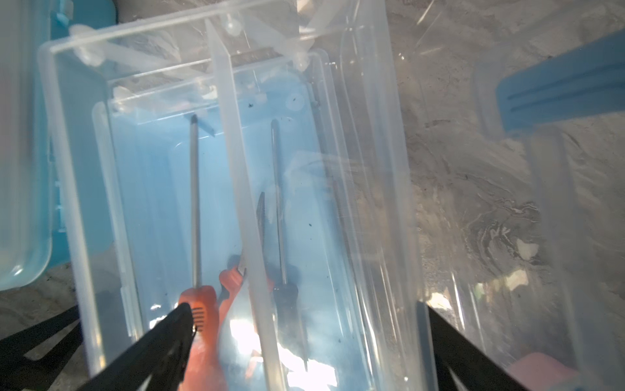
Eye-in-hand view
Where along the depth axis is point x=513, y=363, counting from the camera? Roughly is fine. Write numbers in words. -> eight inches
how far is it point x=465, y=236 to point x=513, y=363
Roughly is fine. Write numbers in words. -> five inches
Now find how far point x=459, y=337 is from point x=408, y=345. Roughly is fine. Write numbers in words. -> seven inches
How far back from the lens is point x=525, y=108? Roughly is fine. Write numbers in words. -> nine inches
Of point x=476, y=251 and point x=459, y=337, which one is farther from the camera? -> point x=476, y=251
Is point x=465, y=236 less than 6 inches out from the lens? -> no
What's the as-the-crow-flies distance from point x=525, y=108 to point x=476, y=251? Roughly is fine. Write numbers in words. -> six inches
